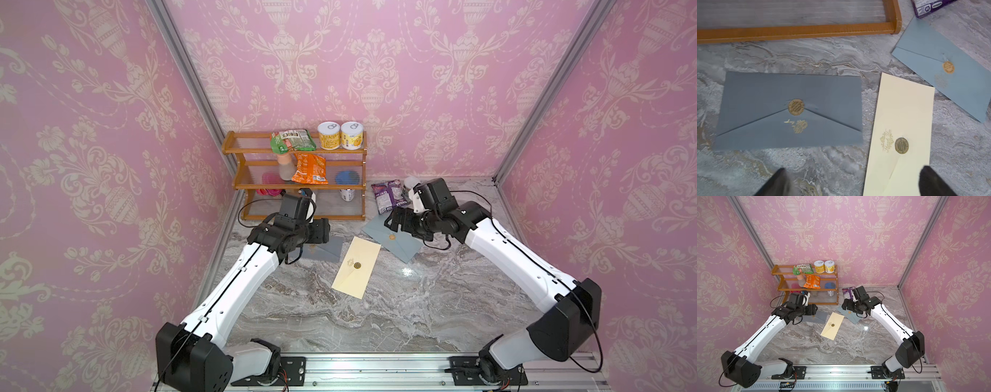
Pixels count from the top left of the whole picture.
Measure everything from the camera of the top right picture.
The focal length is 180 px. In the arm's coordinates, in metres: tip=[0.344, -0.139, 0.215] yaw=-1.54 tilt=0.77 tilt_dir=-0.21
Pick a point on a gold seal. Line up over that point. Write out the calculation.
Gold seal: pixel (901, 145)
Spot straight below the gripper: (827, 143)
Offset right in the picture ≈ 0.128 m
Offset up in the picture ≈ -0.006 m
Picture right, in the arm's axes = (cos(yaw), sin(yaw)) = (cos(-1.54), sin(-1.54)) = (0.031, -1.000)
Picture up, in the arm's axes = (-sin(yaw), cos(yaw)) = (1.000, 0.031)
Move = offset right · picture right + offset up · picture up = 0.128 · (0.031, -1.000) + (-0.006) · (1.000, 0.031) = (-0.002, -0.128) m
Goal = tip + move = (0.344, -0.139) + (-0.002, -0.128) = (0.342, -0.267) m
Distance to move = √((-0.002)² + (-0.128)²) = 0.128 m
Already lined up (within 0.02 m)? 0.128 ≥ 0.02, so no
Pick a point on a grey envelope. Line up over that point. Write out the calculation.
Grey envelope: pixel (789, 109)
Spot straight below the gripper: (827, 143)
Offset right in the picture ≈ -0.063 m
Offset up in the picture ≈ 0.049 m
Picture right, in the arm's axes = (cos(yaw), sin(yaw)) = (cos(-1.54), sin(-1.54)) = (0.031, -1.000)
Picture up, in the arm's axes = (-sin(yaw), cos(yaw)) = (1.000, 0.031)
Move = offset right · picture right + offset up · picture up = -0.063 · (0.031, -1.000) + 0.049 · (1.000, 0.031) = (0.047, 0.065) m
Goal = tip + move = (0.344, -0.139) + (0.047, 0.065) = (0.391, -0.074) m
Distance to move = √(0.047² + 0.065²) = 0.080 m
Already lined up (within 0.02 m)? 0.080 ≥ 0.02, so no
